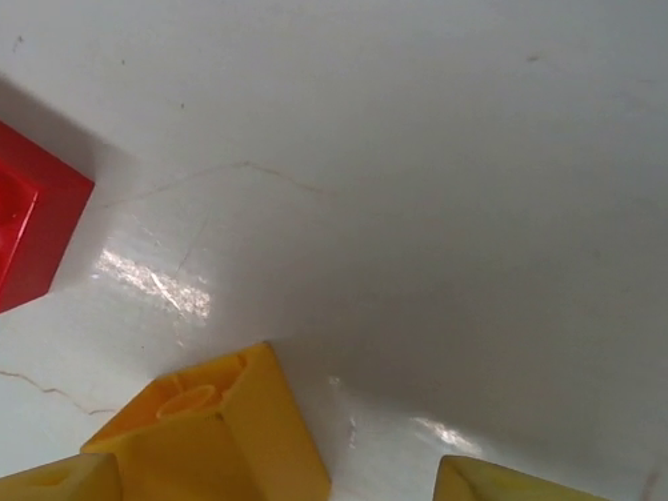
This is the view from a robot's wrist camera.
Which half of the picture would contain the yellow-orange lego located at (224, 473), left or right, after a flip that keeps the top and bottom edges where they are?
right
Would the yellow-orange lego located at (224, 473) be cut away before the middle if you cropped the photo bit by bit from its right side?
no
